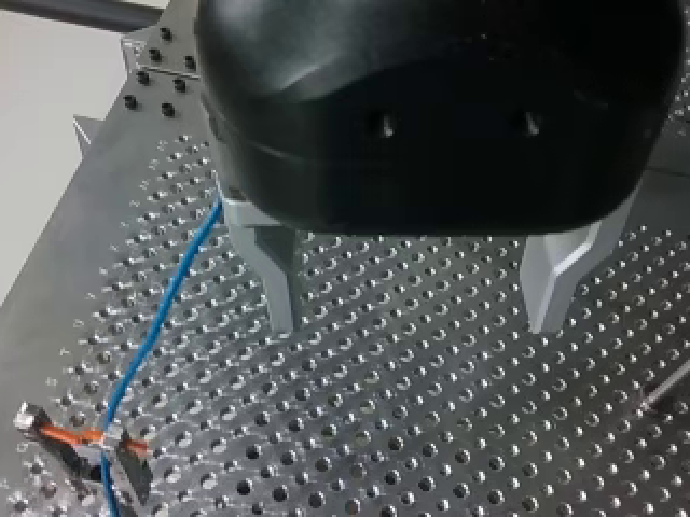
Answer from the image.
farther from lens, point [294, 453] or the orange-banded clip near [76, 438]: Point [294, 453].
farther from lens, point [48, 119] or point [686, 281]: Point [48, 119].
measured depth of point [208, 434]: 37.4 cm.
estimated 3D distance, the orange-banded clip near [76, 438] to point [208, 434]: 17.3 cm.
estimated 3D distance, point [95, 395] to point [686, 281]: 41.2 cm.
point [294, 453] distance from point [48, 119]: 40.0 cm.
